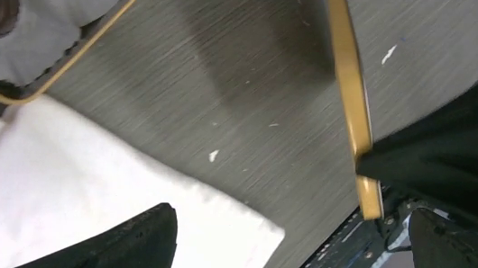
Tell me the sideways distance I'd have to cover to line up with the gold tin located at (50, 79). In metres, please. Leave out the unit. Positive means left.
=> 0.12
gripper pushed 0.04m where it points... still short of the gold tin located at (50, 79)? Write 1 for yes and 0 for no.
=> 1
